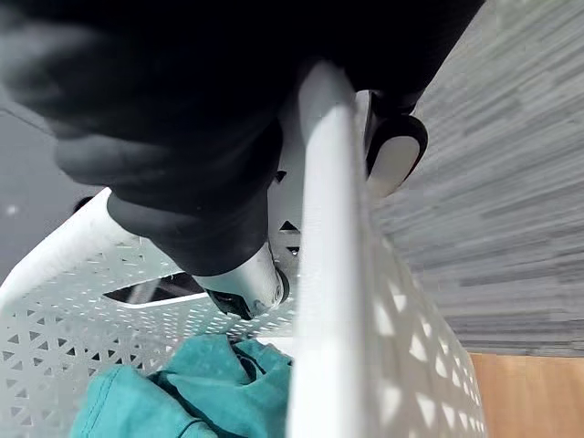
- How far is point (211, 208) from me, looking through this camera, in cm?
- 6.0 centimetres
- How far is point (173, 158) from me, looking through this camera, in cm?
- 4.8 centimetres
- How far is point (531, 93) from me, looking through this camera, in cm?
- 79.8 centimetres
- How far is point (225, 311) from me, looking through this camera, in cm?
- 12.6 centimetres
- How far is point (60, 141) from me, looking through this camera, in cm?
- 5.0 centimetres
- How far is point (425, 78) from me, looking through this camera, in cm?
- 6.6 centimetres
